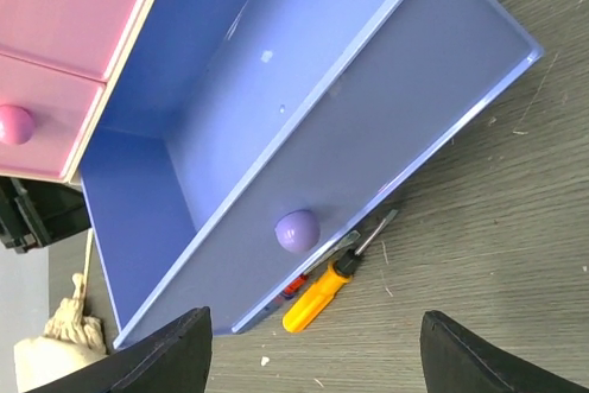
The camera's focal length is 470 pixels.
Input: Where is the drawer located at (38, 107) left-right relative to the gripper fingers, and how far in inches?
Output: Left by 5.6 inches.
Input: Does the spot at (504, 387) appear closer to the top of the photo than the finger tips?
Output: No.
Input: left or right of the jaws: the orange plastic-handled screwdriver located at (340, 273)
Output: Right.
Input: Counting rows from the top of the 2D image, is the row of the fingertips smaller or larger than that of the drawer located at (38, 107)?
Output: Larger.
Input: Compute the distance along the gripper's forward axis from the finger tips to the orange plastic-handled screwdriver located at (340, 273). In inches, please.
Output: Roughly 4.6 inches.
